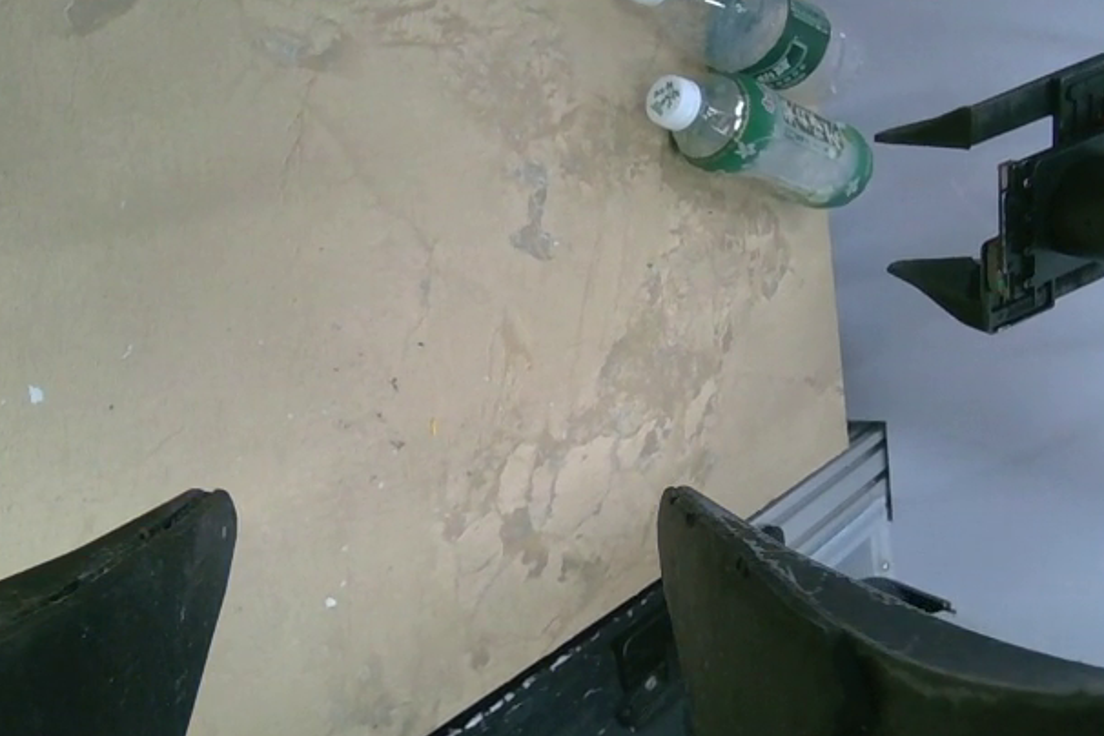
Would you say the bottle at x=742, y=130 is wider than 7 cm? no
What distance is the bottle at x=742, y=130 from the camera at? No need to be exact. 49 cm
